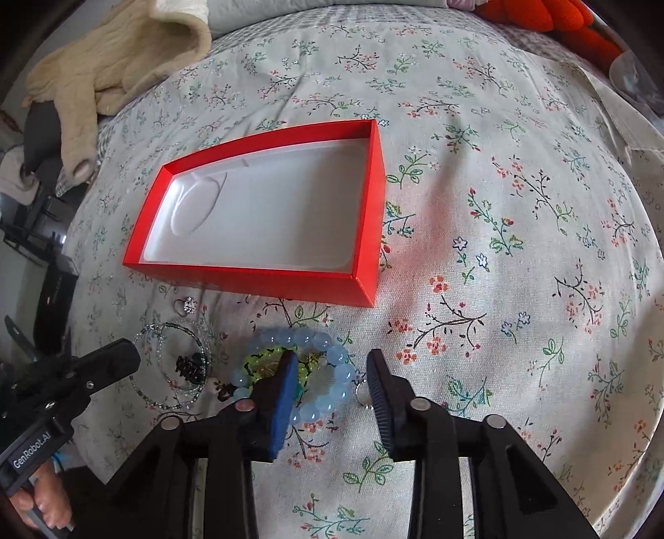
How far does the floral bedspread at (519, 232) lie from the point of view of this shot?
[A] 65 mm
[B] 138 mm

B

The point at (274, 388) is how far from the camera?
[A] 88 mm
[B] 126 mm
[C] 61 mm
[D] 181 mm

A

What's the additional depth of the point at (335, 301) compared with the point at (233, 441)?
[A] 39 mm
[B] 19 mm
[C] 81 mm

C

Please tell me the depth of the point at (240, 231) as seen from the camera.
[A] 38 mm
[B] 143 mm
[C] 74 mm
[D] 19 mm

B

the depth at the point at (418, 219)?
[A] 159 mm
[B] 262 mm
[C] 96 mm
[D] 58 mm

A

